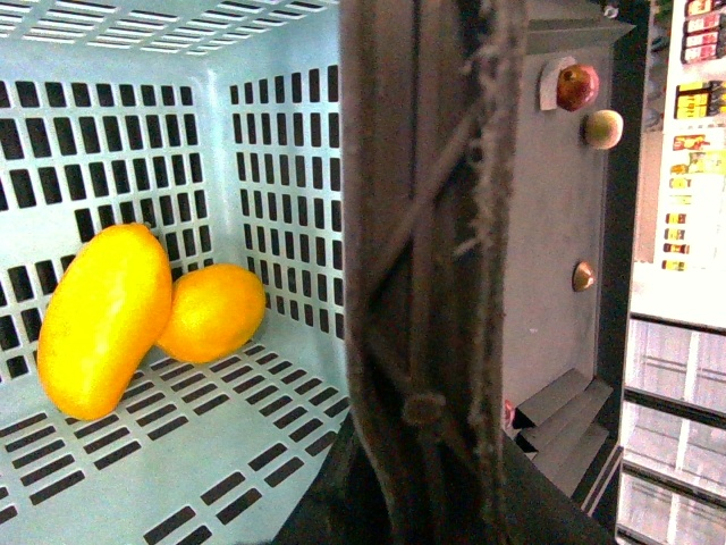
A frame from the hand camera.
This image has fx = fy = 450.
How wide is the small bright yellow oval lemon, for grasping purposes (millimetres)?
Roughly 67 millimetres.
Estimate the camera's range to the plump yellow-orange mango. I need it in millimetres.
Somewhere near 265 millimetres.
